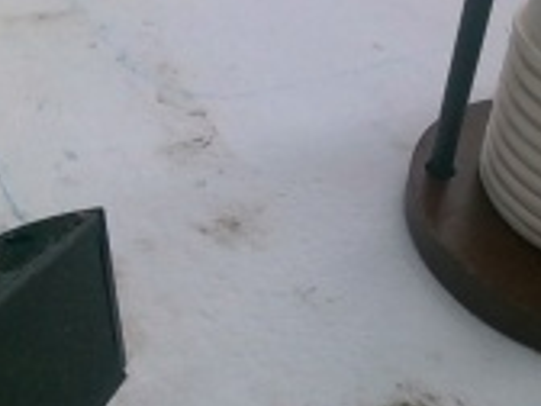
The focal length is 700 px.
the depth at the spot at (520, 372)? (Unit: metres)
Estimated at 0.15 metres.

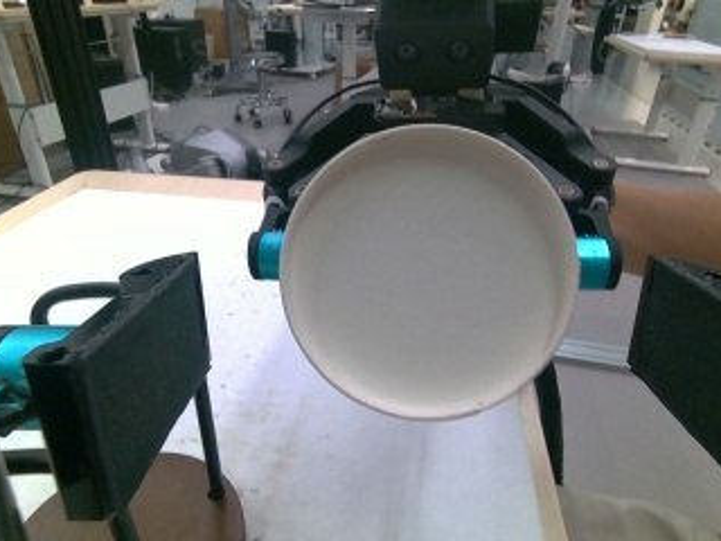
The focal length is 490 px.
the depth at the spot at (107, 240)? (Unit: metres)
Estimated at 0.51 metres.

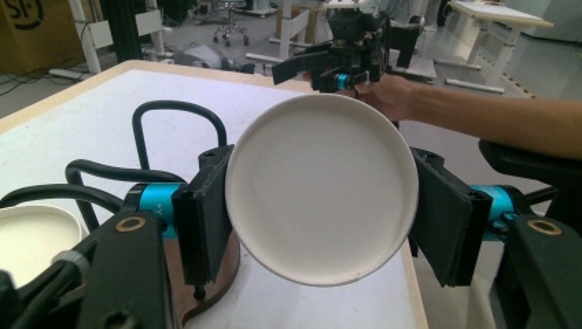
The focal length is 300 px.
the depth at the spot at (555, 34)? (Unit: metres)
Estimated at 4.13 metres.

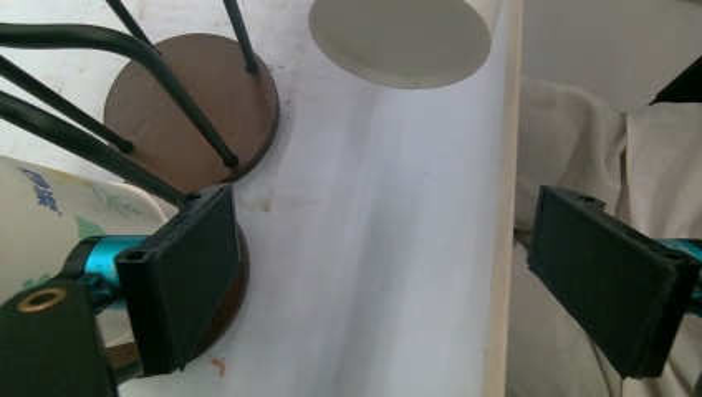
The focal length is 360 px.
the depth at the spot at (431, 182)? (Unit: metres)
Estimated at 0.23 metres.

